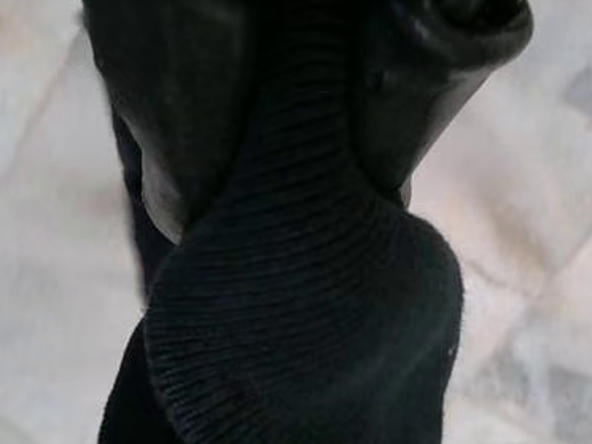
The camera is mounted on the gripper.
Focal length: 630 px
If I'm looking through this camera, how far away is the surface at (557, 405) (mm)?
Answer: Approximately 824 mm
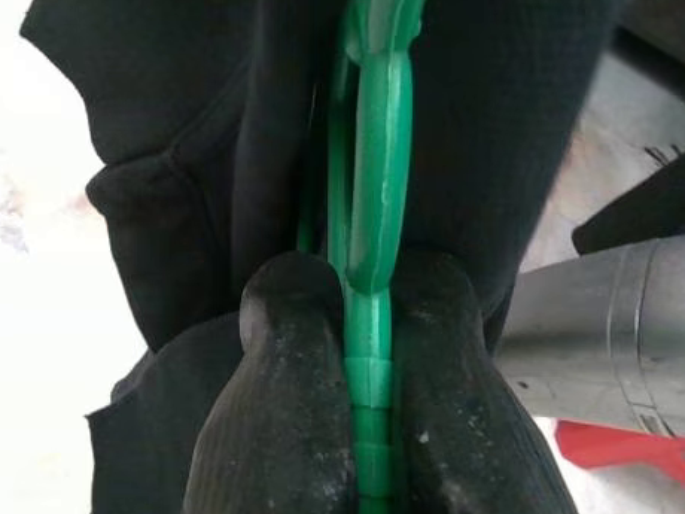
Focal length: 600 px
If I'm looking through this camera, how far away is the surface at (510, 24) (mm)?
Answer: Approximately 75 mm
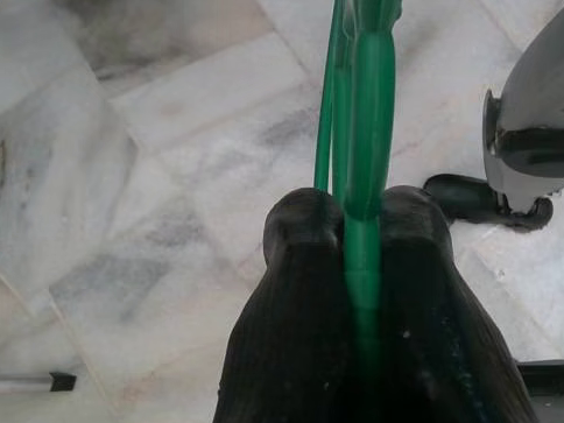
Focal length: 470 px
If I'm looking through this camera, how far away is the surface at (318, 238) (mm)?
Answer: Approximately 73 mm
